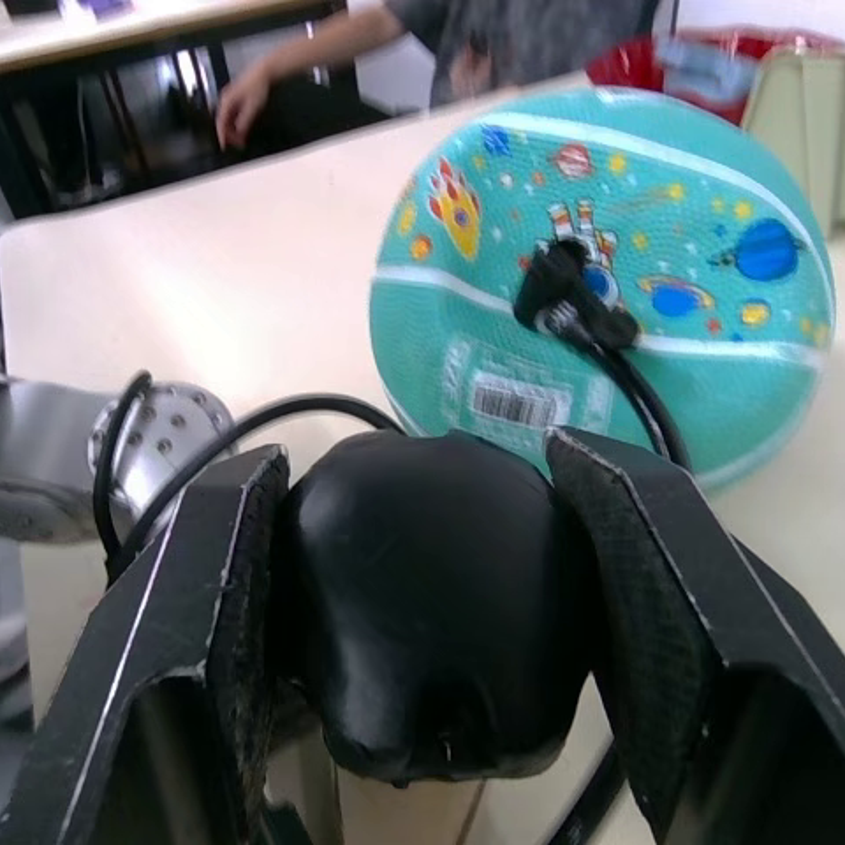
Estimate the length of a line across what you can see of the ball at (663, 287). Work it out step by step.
Real span ≈ 15.7 cm
Opposite edges: (380, 254), (833, 308)
Span in the image = √((833 − 380)² + (308 − 254)²) = 456 px
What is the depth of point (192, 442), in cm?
26.0
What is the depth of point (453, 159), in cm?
25.3
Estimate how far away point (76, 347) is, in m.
0.45
